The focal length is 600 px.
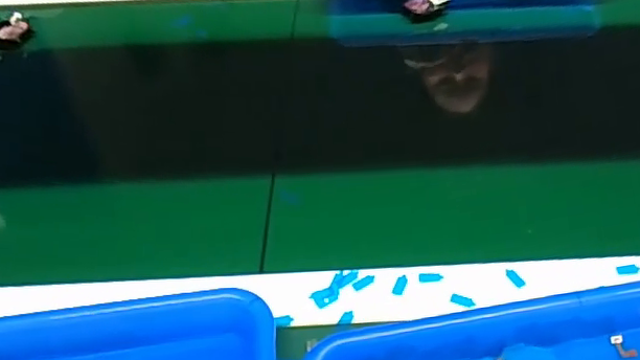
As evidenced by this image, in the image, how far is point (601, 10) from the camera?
647 mm

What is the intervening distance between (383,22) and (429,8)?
0.05 metres

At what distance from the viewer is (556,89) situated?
149.3cm

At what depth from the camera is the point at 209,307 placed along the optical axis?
369 millimetres

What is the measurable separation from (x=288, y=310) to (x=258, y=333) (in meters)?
0.04

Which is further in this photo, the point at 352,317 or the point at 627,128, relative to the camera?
the point at 627,128

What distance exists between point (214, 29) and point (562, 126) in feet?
3.64

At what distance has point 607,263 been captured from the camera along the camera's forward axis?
0.39 metres

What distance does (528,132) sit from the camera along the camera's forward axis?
151.2cm

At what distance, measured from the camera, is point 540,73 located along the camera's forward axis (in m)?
1.50

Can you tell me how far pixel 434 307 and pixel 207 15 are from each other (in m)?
0.46

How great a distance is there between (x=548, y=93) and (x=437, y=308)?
1.28 meters

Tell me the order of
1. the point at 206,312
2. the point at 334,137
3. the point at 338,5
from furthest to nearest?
the point at 334,137
the point at 338,5
the point at 206,312

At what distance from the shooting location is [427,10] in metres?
0.62

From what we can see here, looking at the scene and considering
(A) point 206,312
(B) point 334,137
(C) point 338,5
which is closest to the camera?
(A) point 206,312

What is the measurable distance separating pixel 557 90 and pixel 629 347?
1.28 metres

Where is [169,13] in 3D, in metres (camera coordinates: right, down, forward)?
(-0.162, -0.186, 0.698)

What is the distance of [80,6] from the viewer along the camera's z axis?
0.70 m

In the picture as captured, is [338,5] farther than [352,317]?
Yes

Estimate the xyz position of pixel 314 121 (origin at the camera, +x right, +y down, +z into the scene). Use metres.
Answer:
(-0.007, -0.134, 1.394)

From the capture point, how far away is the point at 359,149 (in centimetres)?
141.1

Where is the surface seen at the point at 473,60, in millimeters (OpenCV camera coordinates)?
(298, -232, 1126)
